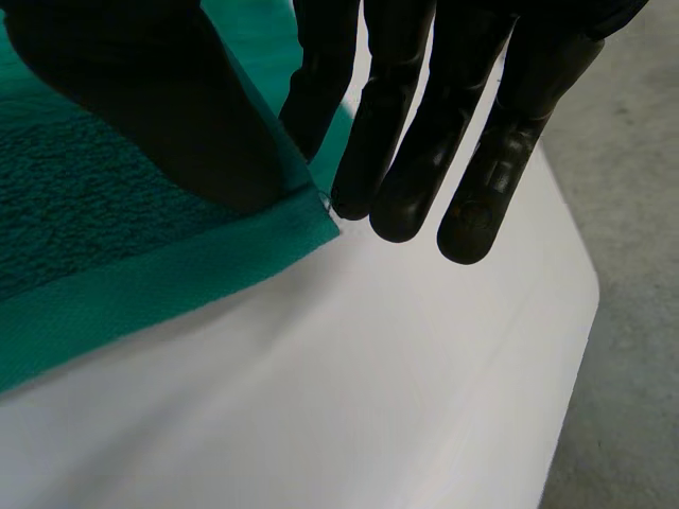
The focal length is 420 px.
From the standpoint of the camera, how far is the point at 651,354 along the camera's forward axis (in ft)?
2.036

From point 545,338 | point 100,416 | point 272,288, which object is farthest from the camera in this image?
point 545,338

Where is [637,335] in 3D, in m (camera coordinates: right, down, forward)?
(0.456, 0.128, 0.626)

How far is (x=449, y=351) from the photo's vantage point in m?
0.320

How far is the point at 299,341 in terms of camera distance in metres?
0.230

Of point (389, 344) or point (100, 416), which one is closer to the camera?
point (100, 416)

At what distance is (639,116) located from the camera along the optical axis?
529 mm

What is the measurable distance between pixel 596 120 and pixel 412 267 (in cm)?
42.6

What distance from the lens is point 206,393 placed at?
0.190 m

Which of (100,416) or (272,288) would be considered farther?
(272,288)

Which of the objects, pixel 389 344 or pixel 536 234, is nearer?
pixel 389 344

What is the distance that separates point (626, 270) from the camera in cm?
60.3

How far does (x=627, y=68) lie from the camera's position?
51.8 cm

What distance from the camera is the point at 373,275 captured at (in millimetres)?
282

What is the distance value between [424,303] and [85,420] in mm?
226

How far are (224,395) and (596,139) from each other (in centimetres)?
59.1

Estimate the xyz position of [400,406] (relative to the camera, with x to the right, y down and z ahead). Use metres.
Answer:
(0.042, 0.102, 0.274)

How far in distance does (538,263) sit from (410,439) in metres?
0.313

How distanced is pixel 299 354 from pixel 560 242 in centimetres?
48.1

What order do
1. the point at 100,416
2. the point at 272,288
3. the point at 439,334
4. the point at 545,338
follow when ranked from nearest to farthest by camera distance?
the point at 100,416
the point at 272,288
the point at 439,334
the point at 545,338

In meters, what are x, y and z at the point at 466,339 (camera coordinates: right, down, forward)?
(0.106, 0.072, 0.340)

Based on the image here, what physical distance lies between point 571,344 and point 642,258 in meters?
0.193

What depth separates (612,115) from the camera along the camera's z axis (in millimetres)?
544
